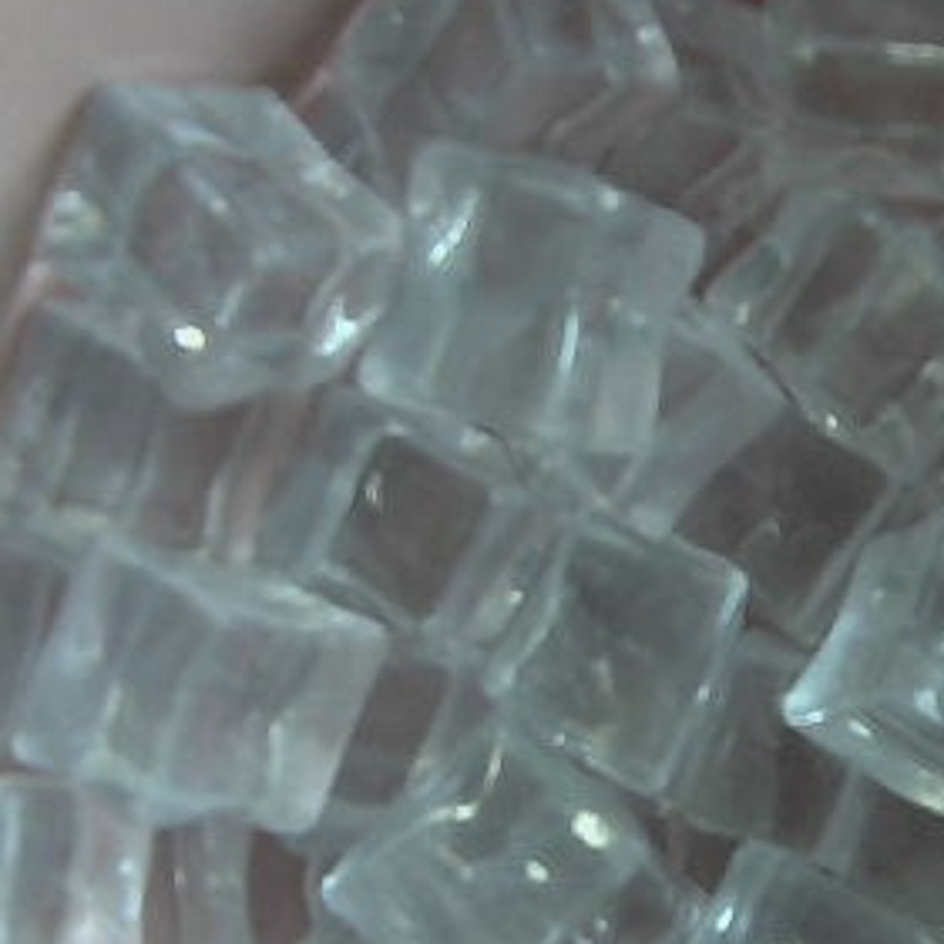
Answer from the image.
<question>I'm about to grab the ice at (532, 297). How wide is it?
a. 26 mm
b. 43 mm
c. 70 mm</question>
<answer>a</answer>
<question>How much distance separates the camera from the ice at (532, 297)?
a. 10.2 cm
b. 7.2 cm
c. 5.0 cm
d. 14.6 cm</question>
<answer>d</answer>
